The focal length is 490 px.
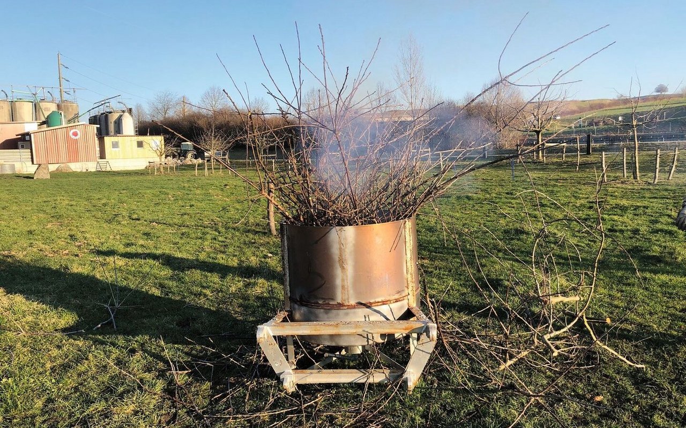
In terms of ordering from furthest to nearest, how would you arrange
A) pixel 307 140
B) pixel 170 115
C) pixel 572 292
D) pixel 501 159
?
pixel 170 115
pixel 572 292
pixel 307 140
pixel 501 159

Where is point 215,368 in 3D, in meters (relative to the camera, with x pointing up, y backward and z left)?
(-1.08, -3.41, 0.89)

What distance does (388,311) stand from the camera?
289 cm

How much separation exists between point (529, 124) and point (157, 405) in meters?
3.20

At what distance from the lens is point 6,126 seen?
118ft

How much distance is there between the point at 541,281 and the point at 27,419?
173 inches

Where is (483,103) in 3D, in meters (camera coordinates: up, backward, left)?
(0.98, -4.33, -1.24)

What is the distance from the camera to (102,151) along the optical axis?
35.4 meters

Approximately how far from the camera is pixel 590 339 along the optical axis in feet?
11.7

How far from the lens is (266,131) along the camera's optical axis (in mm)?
2844

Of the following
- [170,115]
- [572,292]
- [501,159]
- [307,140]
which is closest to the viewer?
[501,159]

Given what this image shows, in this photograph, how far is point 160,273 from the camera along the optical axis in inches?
231

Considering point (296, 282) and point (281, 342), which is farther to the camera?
point (281, 342)

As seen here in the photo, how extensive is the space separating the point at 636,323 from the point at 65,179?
25.2 meters

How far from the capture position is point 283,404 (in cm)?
288

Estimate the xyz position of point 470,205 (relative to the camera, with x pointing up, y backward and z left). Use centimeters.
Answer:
(19, -1046, -273)

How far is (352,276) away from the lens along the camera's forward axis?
2783mm

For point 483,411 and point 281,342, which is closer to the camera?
point 483,411

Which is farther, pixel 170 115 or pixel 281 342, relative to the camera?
pixel 170 115

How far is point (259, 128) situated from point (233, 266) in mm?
3020

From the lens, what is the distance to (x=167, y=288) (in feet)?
17.3

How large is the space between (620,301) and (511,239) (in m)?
2.63

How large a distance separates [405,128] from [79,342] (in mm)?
3044
